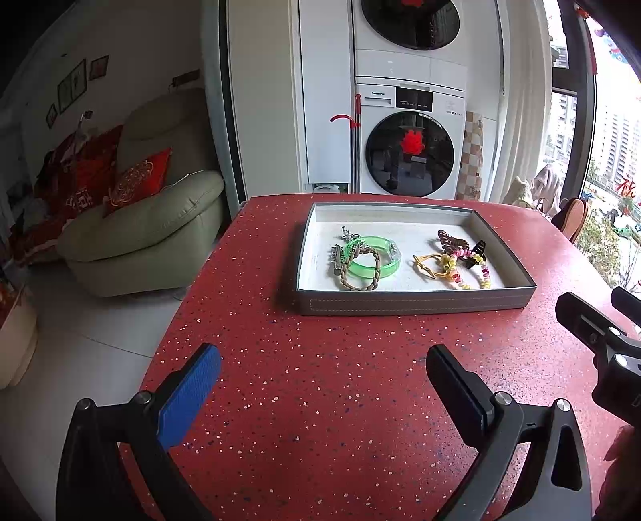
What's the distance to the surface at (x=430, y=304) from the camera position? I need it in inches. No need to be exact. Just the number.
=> 9
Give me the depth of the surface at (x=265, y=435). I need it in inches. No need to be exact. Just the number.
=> 6
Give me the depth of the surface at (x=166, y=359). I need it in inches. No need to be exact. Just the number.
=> 9
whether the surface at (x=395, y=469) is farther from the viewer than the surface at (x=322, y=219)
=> No.
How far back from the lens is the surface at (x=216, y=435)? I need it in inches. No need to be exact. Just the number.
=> 6
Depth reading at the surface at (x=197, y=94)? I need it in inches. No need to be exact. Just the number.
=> 40
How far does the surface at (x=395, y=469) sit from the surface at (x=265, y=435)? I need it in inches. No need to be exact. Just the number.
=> 4
